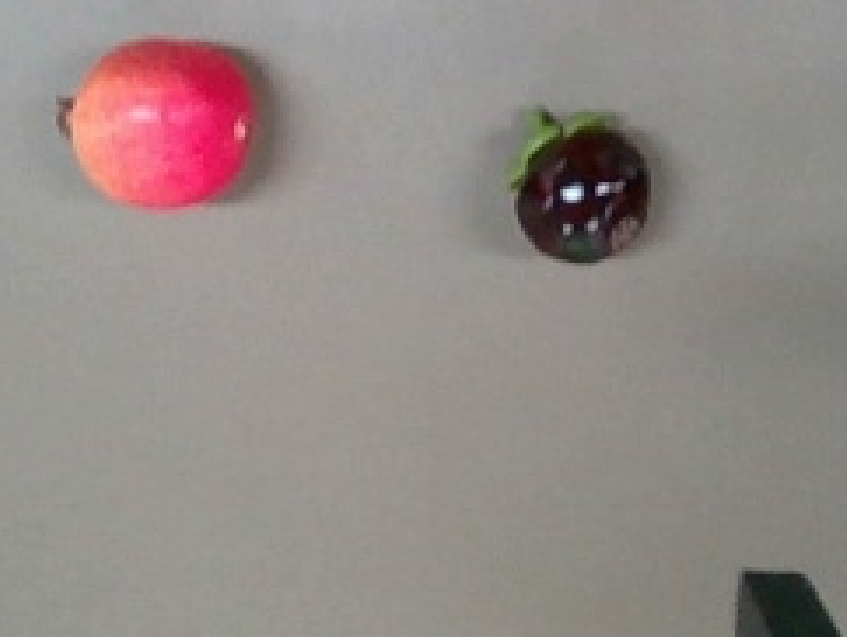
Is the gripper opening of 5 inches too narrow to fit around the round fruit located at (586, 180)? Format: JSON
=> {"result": false}
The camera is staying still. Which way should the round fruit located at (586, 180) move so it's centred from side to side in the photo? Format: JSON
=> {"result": "left"}
